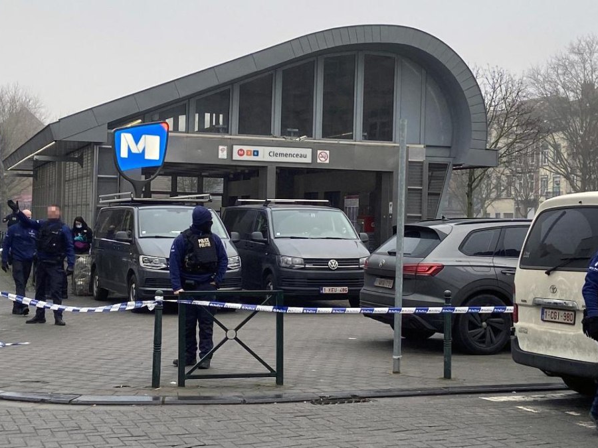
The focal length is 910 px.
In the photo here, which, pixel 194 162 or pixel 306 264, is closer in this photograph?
pixel 306 264

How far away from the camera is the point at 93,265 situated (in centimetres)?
1856

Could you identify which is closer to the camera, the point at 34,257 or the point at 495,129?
the point at 34,257

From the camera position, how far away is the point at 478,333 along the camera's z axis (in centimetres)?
1159

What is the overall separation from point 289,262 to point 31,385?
8.03m

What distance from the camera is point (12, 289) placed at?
66.9ft

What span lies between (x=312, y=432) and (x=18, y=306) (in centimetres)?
982

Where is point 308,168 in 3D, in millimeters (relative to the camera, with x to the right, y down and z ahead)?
(297, -1720, 28047)

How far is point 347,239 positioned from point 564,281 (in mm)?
9399

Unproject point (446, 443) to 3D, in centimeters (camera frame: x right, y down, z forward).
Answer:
(109, 162, 672)

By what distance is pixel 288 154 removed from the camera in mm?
27156

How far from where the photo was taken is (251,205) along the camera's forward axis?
61.4 ft

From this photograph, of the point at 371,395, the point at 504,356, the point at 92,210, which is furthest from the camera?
the point at 92,210

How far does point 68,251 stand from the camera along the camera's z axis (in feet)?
46.4

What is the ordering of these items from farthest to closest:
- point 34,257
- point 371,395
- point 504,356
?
point 34,257 → point 504,356 → point 371,395

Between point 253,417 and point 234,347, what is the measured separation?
298 cm

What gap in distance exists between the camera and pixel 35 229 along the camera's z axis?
1521 centimetres

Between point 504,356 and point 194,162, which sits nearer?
point 504,356

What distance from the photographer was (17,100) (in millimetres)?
67610

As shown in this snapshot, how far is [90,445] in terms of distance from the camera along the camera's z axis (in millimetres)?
6534

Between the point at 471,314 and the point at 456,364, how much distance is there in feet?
3.67

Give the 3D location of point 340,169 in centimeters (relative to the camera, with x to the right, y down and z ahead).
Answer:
(127, -167, 2791)

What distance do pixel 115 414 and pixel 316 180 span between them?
77.3 ft
